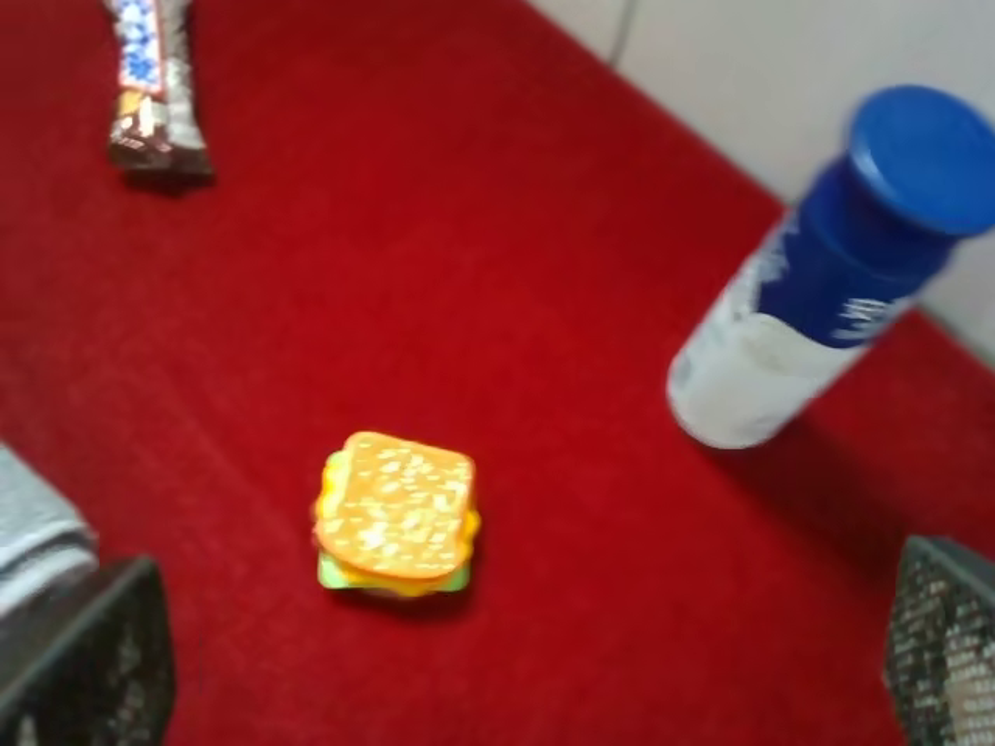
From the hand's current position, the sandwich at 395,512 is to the left.
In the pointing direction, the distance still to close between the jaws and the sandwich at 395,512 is 19.5cm.
